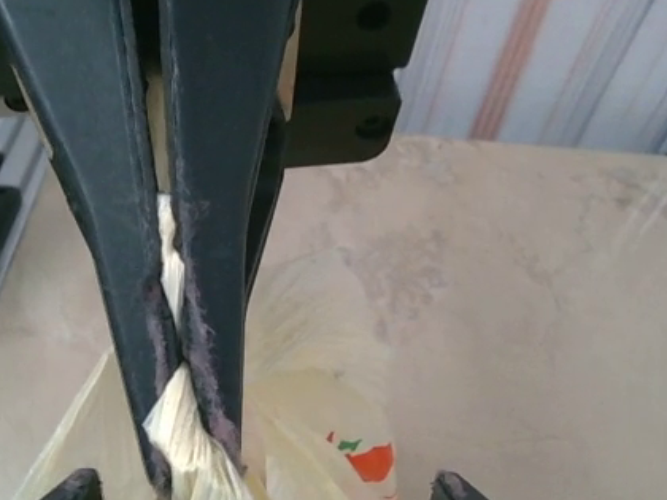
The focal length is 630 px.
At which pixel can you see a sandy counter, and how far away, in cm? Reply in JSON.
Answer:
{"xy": [553, 281], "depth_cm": 56.8}

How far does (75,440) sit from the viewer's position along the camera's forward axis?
0.380 m

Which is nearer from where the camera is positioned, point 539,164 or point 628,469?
point 628,469

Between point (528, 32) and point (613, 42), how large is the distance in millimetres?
97

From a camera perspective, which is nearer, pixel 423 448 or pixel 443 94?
pixel 423 448

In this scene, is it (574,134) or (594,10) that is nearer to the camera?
(594,10)

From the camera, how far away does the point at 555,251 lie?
598mm

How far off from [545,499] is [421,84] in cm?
48.6

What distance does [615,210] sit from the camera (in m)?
0.661

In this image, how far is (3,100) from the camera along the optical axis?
0.406 ft

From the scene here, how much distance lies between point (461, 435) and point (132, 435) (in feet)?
0.734

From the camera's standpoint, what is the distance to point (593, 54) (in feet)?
2.426

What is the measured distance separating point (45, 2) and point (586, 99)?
0.790 metres

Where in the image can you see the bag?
(315,376)

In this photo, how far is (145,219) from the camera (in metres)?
0.073

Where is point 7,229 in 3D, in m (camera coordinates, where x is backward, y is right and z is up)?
(-0.499, -0.273, 0.018)

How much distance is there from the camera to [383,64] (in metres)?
0.138

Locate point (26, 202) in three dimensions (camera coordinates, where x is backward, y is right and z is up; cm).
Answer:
(-53.1, -27.2, 4.3)

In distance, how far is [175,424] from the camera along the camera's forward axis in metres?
0.066
